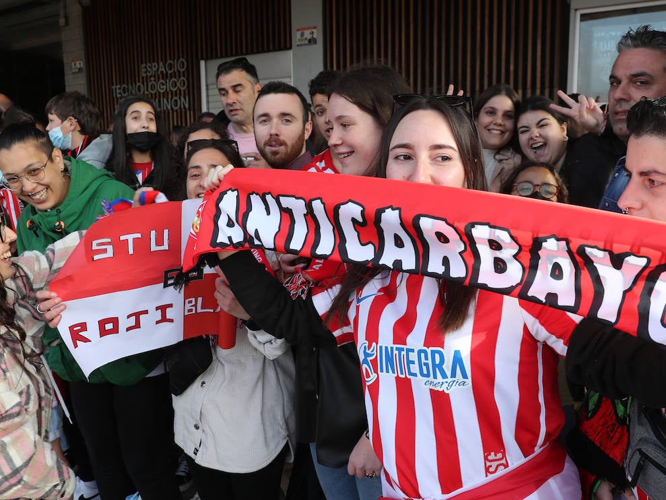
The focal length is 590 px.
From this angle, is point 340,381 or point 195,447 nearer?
point 340,381

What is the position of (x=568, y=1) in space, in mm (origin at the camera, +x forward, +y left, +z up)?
(6099, -2428, 2566)

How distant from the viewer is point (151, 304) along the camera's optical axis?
2.25 metres

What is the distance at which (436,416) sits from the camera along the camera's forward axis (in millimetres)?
1401

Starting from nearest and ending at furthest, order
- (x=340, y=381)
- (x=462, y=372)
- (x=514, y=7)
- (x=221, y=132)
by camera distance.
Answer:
(x=462, y=372), (x=340, y=381), (x=221, y=132), (x=514, y=7)

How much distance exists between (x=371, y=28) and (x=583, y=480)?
6.89 m

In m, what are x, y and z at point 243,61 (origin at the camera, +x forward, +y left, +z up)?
(4.31, 0.65, 1.36)

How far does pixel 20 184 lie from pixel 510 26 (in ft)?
18.3

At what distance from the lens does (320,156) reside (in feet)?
7.73

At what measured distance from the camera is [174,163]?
3.68 meters

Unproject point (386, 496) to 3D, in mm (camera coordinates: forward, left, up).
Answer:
(1576, -147, -675)

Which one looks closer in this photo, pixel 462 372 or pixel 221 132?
pixel 462 372

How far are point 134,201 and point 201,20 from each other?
7512 millimetres

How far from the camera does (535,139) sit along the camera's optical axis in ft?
10.6

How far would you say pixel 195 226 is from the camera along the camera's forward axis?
178cm

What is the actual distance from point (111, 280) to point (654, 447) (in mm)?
1832

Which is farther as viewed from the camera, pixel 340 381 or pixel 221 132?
pixel 221 132

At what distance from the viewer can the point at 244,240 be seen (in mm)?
1694

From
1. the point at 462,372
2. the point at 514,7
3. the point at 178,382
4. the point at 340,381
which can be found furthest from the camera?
the point at 514,7

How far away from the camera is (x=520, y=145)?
342 cm

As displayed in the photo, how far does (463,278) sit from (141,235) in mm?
1405

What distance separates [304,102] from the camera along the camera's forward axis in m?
2.97

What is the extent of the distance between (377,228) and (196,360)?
110cm
